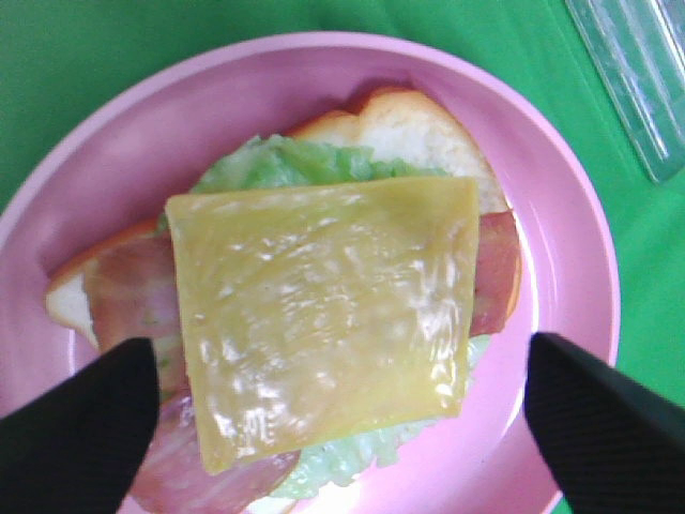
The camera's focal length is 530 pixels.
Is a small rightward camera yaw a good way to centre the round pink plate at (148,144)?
No.
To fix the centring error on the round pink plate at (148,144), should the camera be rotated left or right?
Left.
